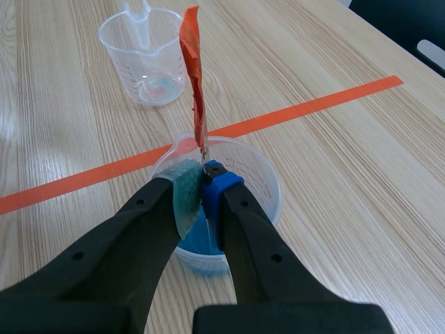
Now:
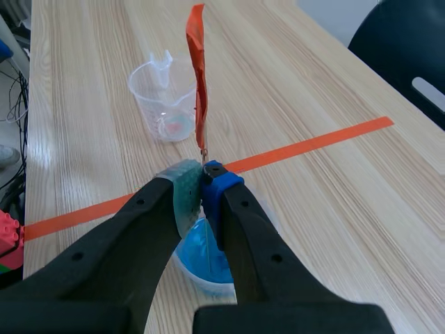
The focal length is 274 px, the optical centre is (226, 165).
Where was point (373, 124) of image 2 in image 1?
[381, 84]
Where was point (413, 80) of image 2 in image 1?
[418, 43]
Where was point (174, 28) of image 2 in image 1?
out of view
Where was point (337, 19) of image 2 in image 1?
out of view
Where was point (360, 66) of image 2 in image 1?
[363, 25]
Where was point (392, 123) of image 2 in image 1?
[402, 82]
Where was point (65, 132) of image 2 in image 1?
[32, 100]
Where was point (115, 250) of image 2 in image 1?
on the gripper
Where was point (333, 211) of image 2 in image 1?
[341, 177]
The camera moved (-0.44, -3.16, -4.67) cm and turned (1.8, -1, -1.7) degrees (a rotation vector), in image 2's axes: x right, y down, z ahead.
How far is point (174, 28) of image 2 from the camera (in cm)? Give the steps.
Same point in image 1: out of view, so can't triangulate
Depth ≈ 58.3 cm
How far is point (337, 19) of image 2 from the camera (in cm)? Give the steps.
Same point in image 1: out of view, so can't triangulate
Depth ≈ 96.8 cm
